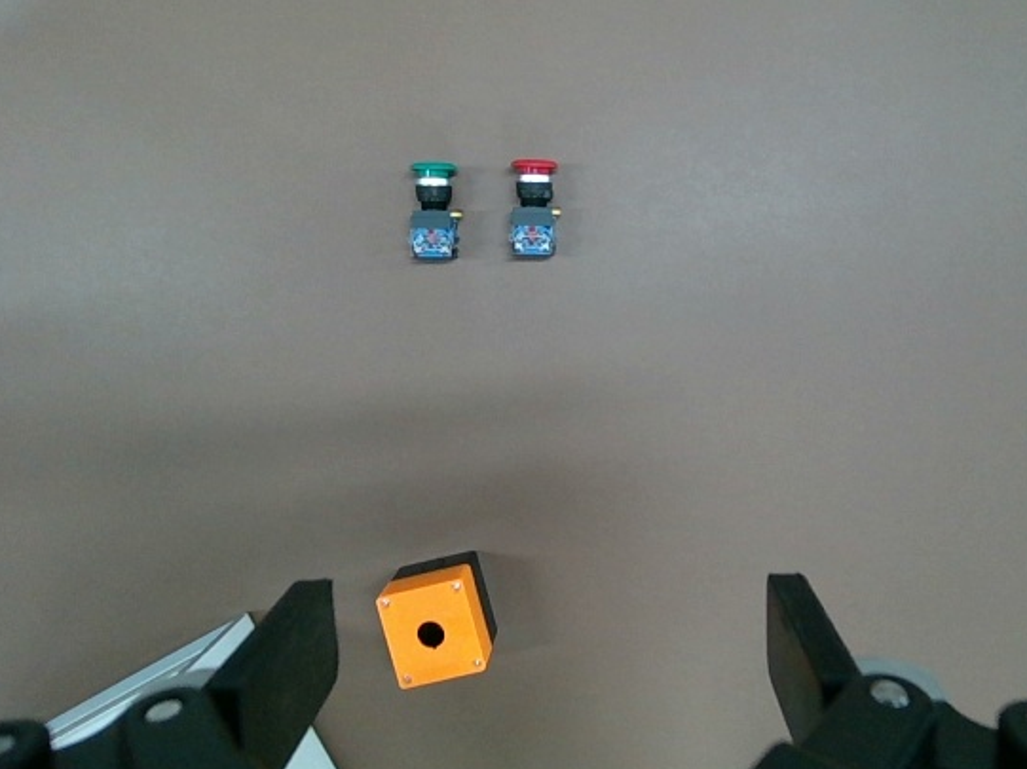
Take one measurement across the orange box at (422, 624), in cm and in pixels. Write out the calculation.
Actual size ≈ 8.6 cm
Opposite edges: (384, 633), (489, 609)
Apparent size = √((489 − 384)² + (633 − 609)²) = 108 px
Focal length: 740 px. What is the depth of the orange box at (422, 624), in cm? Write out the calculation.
Depth = focal length × actual size / apparent size = 740 × 8.6 / 108 = 58.9 cm
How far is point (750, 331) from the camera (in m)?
0.62
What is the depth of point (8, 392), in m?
0.64
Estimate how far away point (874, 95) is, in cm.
60.6
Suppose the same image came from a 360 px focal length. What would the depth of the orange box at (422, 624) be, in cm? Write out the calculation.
Depth = focal length × actual size / apparent size = 360 × 8.6 / 108 = 28.7 cm
